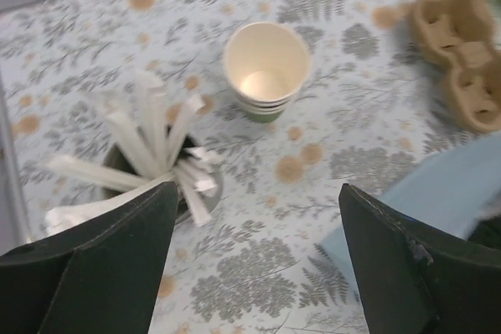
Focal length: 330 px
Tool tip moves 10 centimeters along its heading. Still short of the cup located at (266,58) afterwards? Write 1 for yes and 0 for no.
1
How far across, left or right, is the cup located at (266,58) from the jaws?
Right by 0.6 centimeters
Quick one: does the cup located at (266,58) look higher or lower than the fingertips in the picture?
Higher
